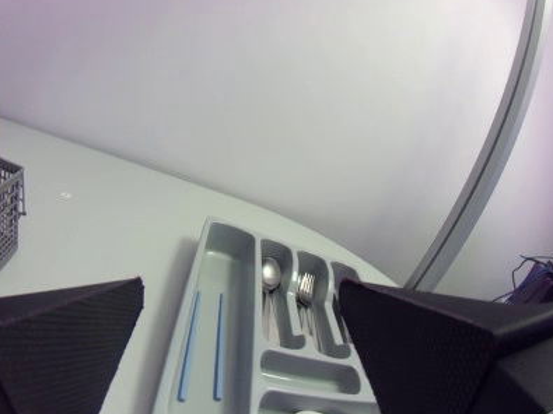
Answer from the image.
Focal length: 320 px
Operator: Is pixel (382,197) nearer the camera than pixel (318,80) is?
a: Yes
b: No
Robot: b
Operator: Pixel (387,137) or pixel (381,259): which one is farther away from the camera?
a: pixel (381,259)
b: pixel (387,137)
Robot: a
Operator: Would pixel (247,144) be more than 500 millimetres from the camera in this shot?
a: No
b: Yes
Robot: b
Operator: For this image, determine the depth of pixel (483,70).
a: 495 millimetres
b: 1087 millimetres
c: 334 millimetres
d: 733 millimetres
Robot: d
